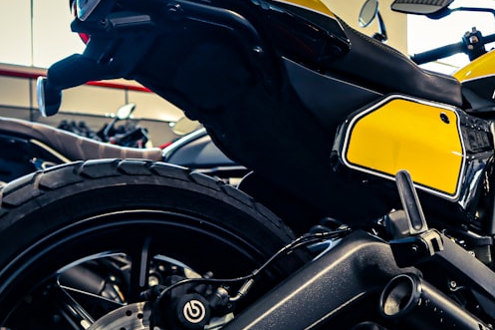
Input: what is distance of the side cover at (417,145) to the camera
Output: Its depth is about 1.48 m.
